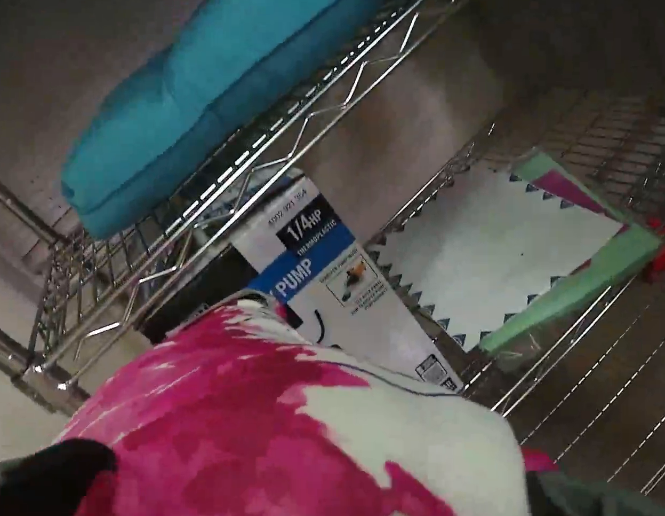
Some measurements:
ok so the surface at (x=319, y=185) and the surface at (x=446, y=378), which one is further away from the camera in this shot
surface at (x=319, y=185)
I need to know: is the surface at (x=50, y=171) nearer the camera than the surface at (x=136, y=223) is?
no
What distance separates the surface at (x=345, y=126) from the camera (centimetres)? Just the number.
96.9
